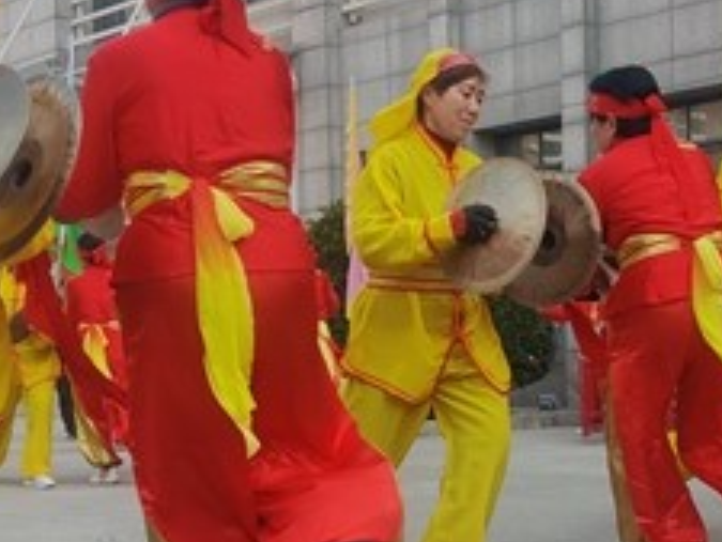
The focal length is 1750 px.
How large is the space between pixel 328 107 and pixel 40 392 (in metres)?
10.5

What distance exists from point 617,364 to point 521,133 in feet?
45.6

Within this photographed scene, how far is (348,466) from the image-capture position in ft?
14.3

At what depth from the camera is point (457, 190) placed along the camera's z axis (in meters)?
5.59

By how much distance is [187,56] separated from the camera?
169 inches

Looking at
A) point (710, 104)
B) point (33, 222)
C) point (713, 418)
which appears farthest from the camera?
point (710, 104)

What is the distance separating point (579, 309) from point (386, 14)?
47.5 feet

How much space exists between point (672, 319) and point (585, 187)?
571 mm

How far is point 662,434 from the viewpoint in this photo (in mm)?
5827

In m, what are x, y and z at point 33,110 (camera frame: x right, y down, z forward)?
(-0.77, -0.38, 4.17)

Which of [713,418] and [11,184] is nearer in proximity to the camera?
[11,184]

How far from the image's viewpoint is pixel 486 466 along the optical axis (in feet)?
18.8

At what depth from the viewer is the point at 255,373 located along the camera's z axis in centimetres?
431

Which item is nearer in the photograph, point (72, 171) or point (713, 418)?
point (72, 171)

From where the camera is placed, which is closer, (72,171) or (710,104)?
(72,171)

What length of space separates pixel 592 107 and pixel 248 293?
7.95 ft

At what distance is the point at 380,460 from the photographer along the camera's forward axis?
4397mm

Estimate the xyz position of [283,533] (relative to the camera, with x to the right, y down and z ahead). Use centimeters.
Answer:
(-18, 63, 420)

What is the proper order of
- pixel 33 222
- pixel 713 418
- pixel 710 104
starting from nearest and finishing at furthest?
pixel 33 222 < pixel 713 418 < pixel 710 104

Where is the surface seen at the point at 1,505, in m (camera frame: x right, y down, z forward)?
(-2.01, 1.31, 9.88)

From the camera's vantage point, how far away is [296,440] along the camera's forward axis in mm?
4348

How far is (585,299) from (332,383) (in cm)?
208

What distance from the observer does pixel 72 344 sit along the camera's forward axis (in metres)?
4.52
